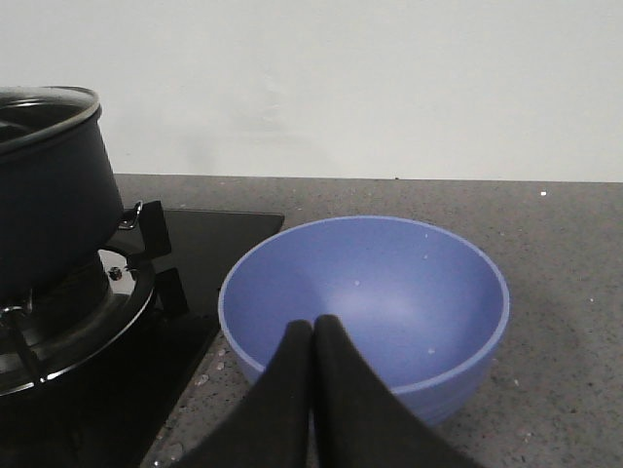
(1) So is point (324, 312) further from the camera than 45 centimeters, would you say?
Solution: No.
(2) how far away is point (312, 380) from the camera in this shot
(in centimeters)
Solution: Around 9 centimeters.
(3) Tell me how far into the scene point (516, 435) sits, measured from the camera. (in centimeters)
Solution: Roughly 25 centimeters from the viewpoint.
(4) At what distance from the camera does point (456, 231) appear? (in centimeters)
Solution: 43 centimeters or so.
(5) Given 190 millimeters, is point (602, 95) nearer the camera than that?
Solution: No.
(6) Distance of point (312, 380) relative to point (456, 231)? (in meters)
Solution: Approximately 0.36 meters.
